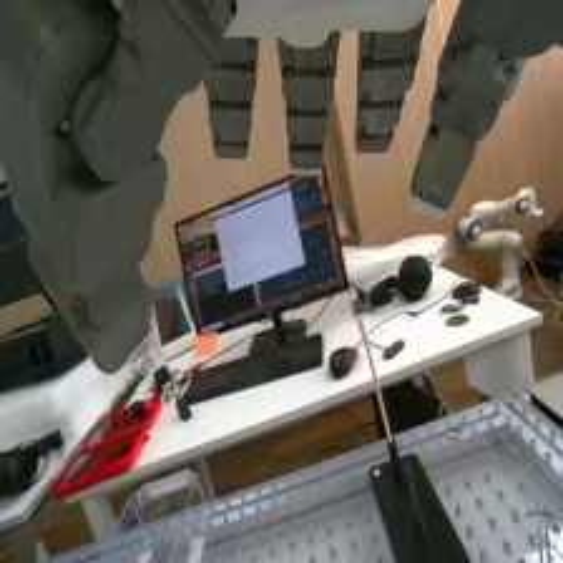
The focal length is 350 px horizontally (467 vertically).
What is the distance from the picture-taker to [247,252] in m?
1.166

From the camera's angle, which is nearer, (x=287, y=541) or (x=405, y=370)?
(x=287, y=541)

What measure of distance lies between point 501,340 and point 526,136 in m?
2.497

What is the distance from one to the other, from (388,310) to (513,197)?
199.3 centimetres

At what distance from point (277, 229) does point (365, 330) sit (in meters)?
0.374

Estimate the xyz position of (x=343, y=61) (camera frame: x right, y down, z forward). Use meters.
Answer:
(0.433, -1.232, 2.561)

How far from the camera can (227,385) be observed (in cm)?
100.3

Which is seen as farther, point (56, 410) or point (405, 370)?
point (56, 410)

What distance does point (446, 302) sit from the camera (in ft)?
3.302

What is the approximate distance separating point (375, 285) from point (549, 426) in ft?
2.487

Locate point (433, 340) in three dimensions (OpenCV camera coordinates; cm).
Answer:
(37.1, 11.4, 85.7)

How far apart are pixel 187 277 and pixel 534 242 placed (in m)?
2.864

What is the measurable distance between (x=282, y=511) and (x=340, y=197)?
2491 millimetres

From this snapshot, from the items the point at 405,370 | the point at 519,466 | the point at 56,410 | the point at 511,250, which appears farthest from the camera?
the point at 511,250

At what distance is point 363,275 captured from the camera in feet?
3.911

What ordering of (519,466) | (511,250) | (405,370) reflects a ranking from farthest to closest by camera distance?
(511,250) > (405,370) > (519,466)

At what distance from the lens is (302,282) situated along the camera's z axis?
113.8 centimetres

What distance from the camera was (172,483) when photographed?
1.710 feet

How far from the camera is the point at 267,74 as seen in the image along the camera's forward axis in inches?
104.13

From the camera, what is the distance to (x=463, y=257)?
8.845ft

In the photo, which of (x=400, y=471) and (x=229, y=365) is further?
(x=229, y=365)

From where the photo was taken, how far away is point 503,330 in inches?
31.24

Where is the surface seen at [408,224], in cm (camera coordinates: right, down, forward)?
(97.0, -32.8, 270.6)
